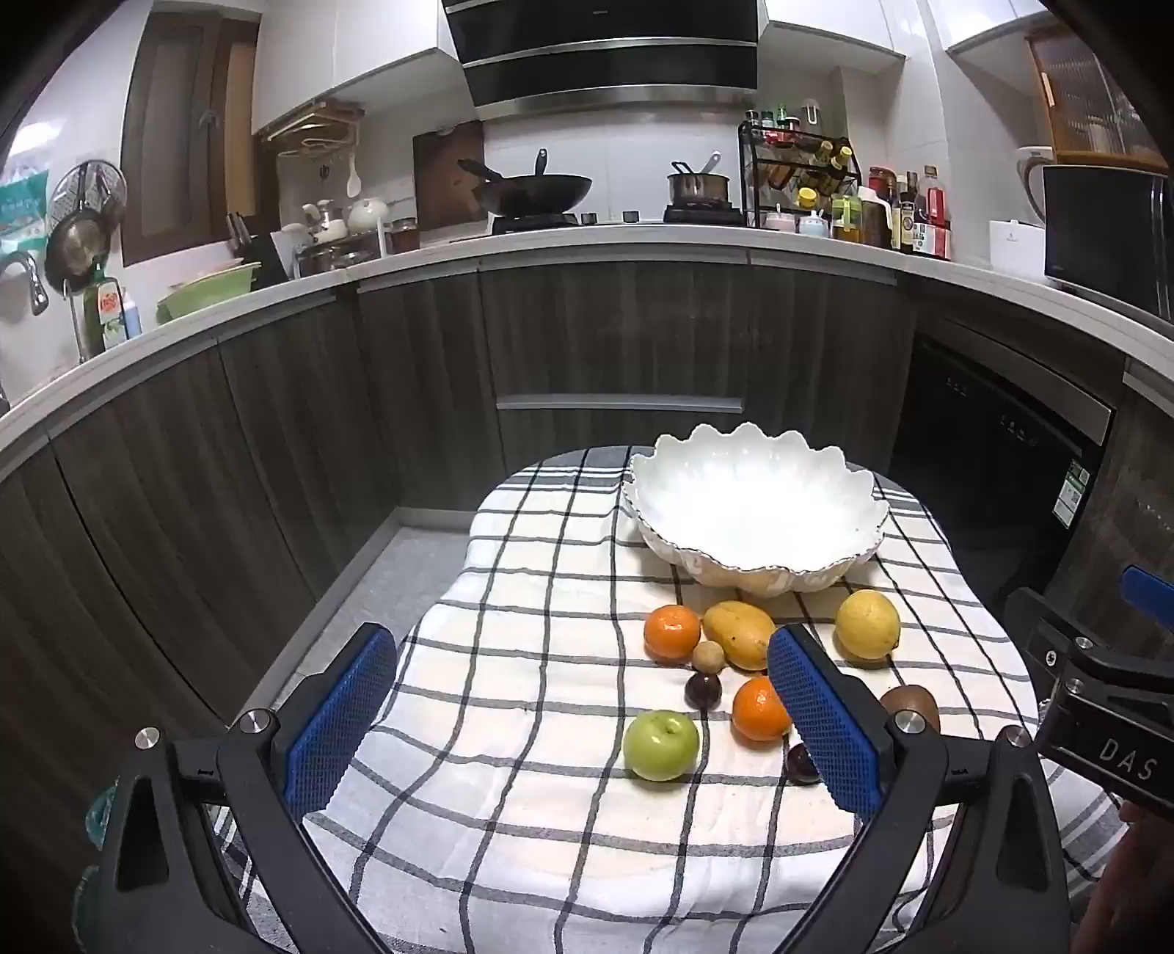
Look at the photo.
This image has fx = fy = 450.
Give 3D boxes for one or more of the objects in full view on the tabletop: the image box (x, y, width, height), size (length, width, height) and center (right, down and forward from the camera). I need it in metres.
- green apple: [623, 710, 77, 72], [0.045, 0.037, 0.043], [0.047, 0.172, 0.241] m
- yellow lemon: [835, 590, 66, 71], [0.050, 0.042, 0.049], [0.229, 0.126, 0.302] m
- small tan round fruit: [691, 640, 35, 34], [0.022, 0.016, 0.020], [0.093, 0.141, 0.318] m
- orange fruit: [643, 605, 58, 56], [0.044, 0.032, 0.032], [0.067, 0.126, 0.336] m

